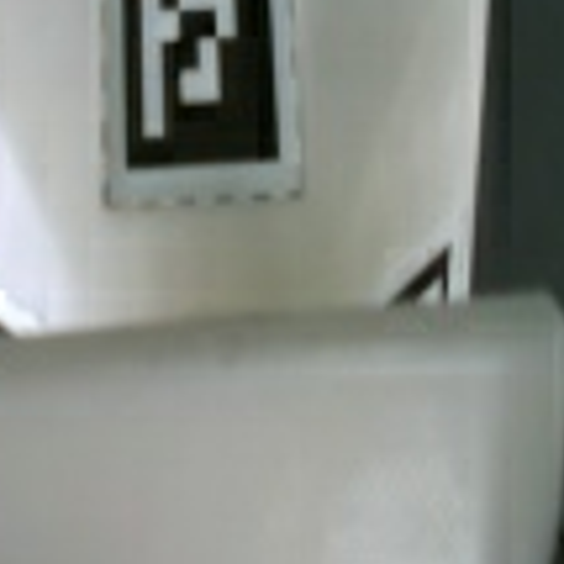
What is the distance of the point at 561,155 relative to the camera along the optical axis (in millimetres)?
144

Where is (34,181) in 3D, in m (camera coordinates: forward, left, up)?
(0.093, 0.028, 0.006)

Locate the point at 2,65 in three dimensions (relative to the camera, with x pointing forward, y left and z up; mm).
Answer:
(91, 32, 14)

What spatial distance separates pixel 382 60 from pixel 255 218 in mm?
18

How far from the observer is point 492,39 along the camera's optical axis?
0.138m

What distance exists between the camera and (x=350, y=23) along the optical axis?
9.9cm

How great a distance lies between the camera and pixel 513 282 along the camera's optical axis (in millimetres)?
148

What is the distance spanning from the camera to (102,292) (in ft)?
0.312

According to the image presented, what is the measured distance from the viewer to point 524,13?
0.137m

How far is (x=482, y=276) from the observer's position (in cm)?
14.7

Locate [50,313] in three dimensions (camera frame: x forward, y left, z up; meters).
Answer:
(0.095, 0.027, -0.002)

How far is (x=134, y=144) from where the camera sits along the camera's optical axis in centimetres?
9.4

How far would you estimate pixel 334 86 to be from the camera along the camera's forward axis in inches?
3.89

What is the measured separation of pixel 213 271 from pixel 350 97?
2.0 cm
